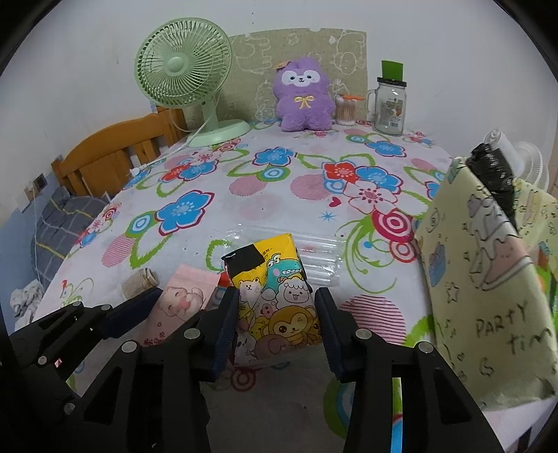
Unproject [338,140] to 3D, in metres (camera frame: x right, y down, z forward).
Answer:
(0.123, -0.196, 0.387)

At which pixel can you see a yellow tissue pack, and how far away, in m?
(276,296), 0.109 m

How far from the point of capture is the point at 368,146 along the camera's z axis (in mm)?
358

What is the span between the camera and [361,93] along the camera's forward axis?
0.467 meters

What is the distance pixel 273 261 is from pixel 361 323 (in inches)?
3.14

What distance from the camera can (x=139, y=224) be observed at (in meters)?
0.253

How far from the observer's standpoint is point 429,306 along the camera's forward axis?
0.134 meters

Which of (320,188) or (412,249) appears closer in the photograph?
(412,249)

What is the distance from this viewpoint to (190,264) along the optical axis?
0.195 meters

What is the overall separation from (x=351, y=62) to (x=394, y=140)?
264 millimetres

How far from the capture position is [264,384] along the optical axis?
11.4cm

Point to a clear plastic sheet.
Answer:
[314, 247]

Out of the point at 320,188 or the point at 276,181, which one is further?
the point at 276,181

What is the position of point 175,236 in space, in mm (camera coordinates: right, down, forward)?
(-116, -2, 226)

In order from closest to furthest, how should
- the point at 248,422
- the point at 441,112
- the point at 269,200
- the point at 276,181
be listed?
1. the point at 248,422
2. the point at 269,200
3. the point at 276,181
4. the point at 441,112

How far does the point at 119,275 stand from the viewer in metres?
0.192

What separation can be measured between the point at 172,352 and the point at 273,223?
0.173 m

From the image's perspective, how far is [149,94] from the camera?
32.8 centimetres

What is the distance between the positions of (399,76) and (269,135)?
1.118 feet
